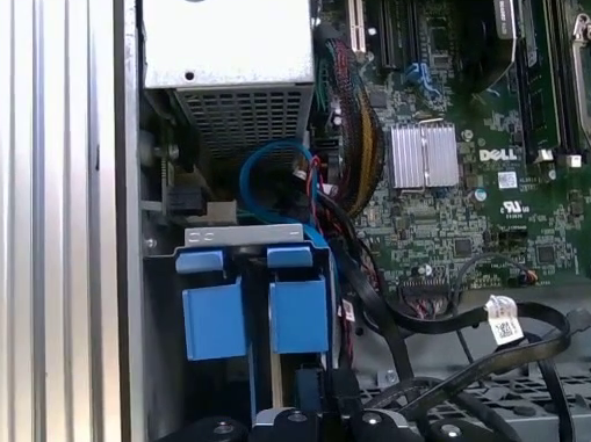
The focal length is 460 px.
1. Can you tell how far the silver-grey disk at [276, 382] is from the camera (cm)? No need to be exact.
17 centimetres
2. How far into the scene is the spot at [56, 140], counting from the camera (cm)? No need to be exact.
34 centimetres
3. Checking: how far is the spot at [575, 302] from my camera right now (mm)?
321 millimetres
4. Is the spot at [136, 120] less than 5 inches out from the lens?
No
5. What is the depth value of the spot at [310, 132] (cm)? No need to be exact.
32 centimetres
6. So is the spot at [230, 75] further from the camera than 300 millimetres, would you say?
No
